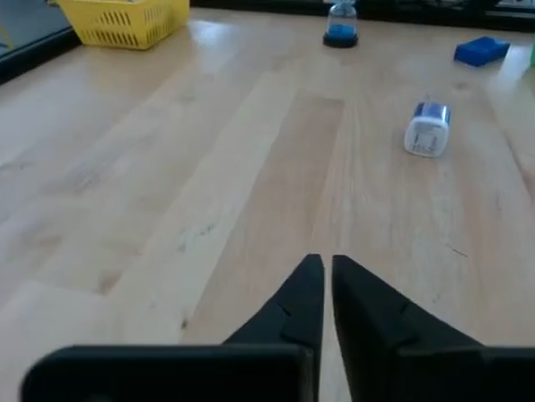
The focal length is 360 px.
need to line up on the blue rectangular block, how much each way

right: 0.219 metres / up: 0.083 metres

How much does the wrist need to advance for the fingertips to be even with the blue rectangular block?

0.366 metres

